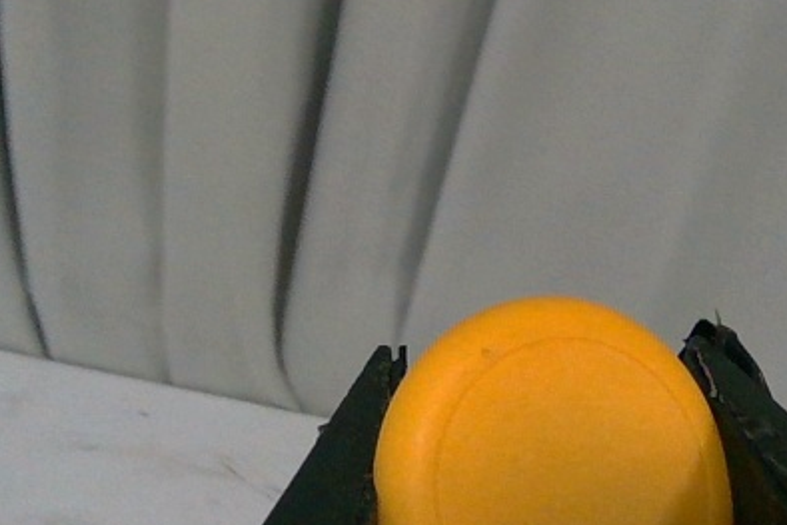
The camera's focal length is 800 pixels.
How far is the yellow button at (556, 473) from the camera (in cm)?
8.0
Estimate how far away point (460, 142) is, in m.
0.395
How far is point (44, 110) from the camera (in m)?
0.420
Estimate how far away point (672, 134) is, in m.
0.392
